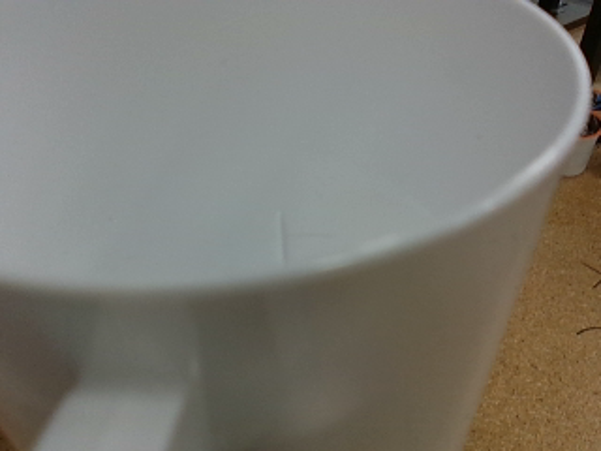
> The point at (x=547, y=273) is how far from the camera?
The depth is 15.9 inches.
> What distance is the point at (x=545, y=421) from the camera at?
Approximately 12.4 inches.
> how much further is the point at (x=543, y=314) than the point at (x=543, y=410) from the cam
My estimate is 2.1 inches.
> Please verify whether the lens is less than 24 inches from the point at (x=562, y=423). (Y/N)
Y
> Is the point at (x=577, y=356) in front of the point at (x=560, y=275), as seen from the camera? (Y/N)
Y
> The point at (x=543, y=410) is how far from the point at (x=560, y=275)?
Around 4.5 inches, point to point.
